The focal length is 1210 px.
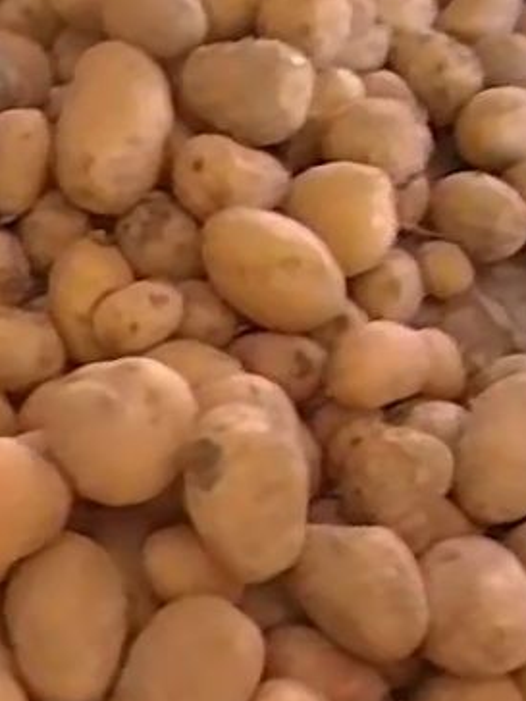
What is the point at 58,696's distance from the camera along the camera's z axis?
504 millimetres

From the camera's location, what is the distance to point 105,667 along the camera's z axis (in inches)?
20.02

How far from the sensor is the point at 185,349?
2.058 feet

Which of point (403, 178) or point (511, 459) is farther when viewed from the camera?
point (403, 178)

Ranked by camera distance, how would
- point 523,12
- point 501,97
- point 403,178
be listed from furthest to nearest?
point 523,12 → point 501,97 → point 403,178

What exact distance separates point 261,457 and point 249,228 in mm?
164

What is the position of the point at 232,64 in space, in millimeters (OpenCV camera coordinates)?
(-18, -165, 702)

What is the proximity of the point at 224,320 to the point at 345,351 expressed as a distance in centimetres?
7.0

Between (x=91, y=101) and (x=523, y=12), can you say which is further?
(x=523, y=12)

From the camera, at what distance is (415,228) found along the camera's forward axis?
0.751 metres

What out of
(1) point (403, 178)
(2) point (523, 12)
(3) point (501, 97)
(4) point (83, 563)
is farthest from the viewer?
(2) point (523, 12)

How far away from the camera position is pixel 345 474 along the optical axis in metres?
0.607

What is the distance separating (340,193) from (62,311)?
16.6 cm

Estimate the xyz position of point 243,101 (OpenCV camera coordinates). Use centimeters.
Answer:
(-1.2, -14.5, 70.8)

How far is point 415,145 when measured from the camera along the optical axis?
2.341ft

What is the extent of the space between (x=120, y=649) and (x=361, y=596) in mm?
111

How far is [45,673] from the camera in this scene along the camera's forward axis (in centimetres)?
50.5

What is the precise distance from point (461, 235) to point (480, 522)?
0.208 meters

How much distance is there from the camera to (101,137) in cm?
67.0

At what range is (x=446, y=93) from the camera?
31.85 inches

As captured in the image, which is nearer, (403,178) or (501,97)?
(403,178)

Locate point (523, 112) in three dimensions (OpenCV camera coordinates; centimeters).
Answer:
(16.2, -15.0, 78.3)

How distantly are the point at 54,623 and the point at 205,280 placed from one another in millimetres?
232
